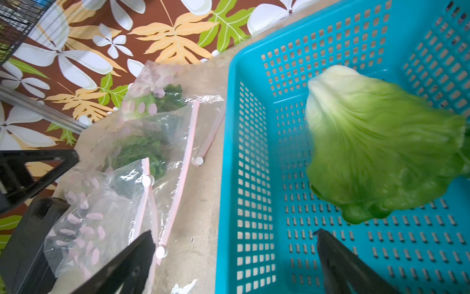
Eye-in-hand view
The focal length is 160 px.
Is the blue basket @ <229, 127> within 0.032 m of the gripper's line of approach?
Yep.
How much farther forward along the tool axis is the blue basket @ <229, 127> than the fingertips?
0.138 m.
